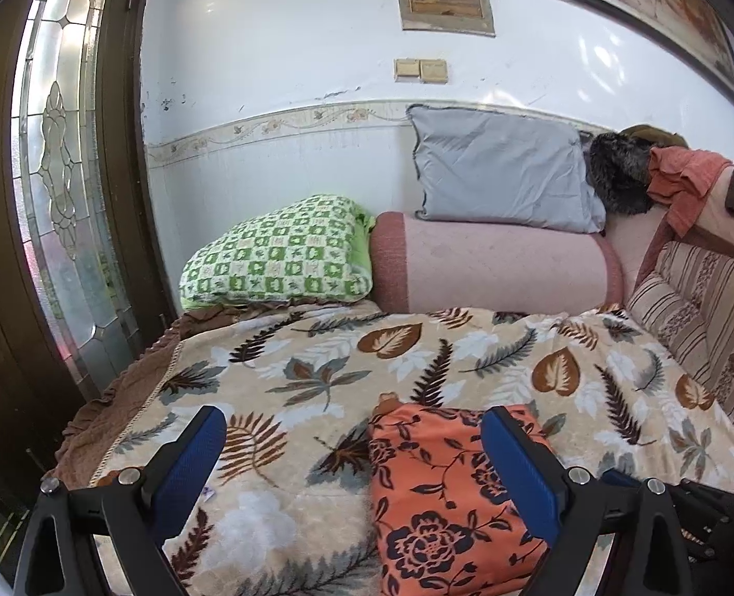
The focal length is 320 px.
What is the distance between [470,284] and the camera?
801 millimetres

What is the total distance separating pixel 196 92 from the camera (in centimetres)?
89.8

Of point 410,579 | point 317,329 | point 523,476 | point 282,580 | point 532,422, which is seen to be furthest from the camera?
point 317,329

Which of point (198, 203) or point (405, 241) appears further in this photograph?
point (198, 203)

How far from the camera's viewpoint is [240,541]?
256 millimetres

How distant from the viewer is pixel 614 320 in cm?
70.9

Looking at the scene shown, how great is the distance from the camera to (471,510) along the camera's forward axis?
26.4 cm

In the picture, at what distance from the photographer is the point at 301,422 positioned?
1.490 feet

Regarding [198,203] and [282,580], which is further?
[198,203]

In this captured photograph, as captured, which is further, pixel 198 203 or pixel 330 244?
pixel 198 203

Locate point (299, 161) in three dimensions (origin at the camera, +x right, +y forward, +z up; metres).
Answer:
(-0.224, 1.003, 0.468)

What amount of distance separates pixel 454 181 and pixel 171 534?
952mm

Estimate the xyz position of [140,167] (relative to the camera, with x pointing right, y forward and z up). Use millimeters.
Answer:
(-832, 898, 508)

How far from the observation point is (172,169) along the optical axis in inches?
40.26

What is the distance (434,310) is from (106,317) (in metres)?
1.05

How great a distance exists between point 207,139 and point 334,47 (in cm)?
56.7

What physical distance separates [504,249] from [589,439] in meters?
0.55

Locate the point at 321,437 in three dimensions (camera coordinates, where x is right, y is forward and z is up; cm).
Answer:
(-6.4, 42.8, -20.2)

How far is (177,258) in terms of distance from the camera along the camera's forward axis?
115.7cm

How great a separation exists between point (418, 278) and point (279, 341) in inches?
15.08

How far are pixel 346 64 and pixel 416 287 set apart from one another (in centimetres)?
78.5

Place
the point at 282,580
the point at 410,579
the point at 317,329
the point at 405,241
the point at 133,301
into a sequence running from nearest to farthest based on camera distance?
1. the point at 410,579
2. the point at 282,580
3. the point at 317,329
4. the point at 405,241
5. the point at 133,301

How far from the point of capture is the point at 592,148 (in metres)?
0.80
